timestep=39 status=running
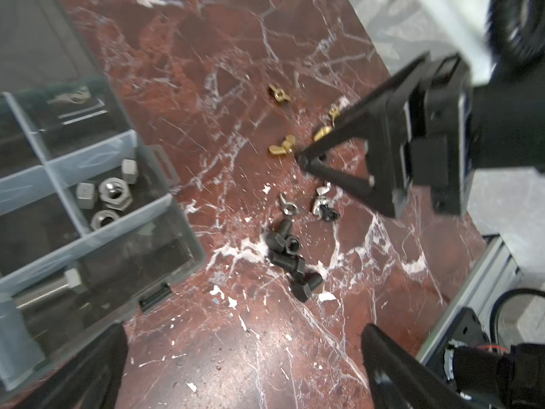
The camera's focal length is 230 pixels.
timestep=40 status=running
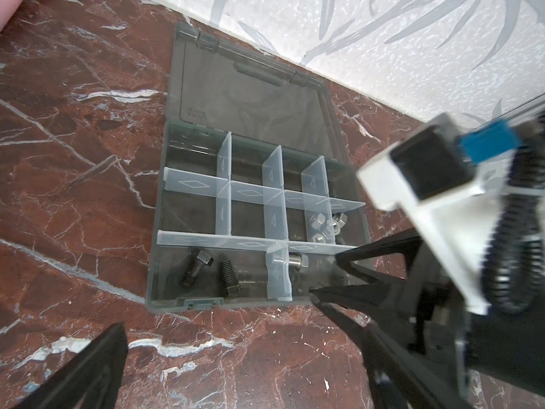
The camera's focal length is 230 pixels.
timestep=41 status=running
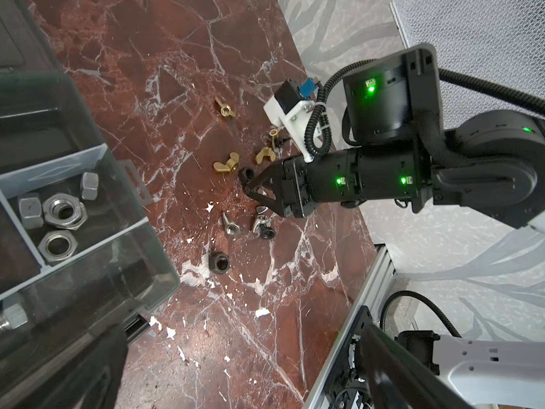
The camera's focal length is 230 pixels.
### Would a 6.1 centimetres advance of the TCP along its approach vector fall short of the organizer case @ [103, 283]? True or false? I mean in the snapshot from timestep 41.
True.

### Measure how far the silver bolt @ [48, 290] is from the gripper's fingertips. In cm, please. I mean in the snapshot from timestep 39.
19.4 centimetres.

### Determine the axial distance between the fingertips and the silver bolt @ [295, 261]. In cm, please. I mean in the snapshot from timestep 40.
18.9 centimetres.

